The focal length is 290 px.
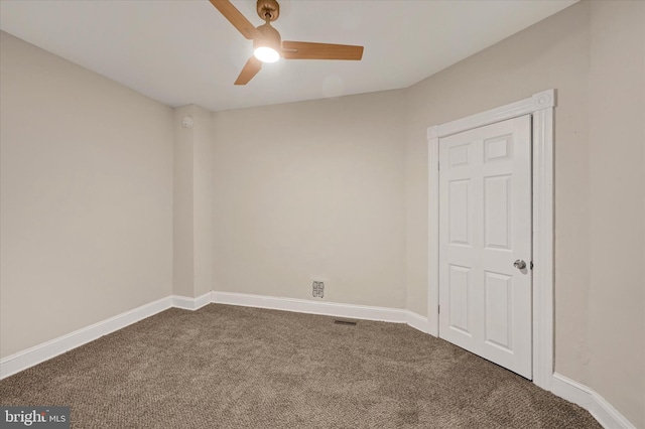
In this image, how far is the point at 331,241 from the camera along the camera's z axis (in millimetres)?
3541

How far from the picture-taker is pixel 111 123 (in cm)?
306

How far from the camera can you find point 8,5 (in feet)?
6.30

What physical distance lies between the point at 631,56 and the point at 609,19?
32cm

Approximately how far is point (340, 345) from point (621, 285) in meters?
2.08

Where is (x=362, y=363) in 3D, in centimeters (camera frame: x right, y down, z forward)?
(34, 126, 242)

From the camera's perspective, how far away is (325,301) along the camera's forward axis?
357 cm

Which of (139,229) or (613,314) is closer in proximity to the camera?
(613,314)

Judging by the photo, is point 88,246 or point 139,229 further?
point 139,229

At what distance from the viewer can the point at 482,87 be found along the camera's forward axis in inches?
98.3

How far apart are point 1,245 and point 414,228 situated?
363 cm

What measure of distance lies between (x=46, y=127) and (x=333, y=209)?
2.83 meters

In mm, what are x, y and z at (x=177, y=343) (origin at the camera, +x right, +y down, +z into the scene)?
(-1400, 1254, 2760)

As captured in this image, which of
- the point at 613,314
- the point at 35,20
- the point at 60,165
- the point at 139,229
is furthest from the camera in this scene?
the point at 139,229

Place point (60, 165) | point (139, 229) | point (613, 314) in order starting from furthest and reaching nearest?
point (139, 229), point (60, 165), point (613, 314)

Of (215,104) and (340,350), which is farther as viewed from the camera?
(215,104)

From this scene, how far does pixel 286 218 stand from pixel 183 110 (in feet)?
6.53

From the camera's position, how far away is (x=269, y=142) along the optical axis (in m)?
3.76

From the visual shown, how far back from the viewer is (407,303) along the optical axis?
325cm

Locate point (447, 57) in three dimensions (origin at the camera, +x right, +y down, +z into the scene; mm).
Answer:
(1147, -1432, 2605)

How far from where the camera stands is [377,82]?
3074 mm

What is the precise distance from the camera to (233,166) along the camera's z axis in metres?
3.94

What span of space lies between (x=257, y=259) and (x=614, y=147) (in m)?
3.52
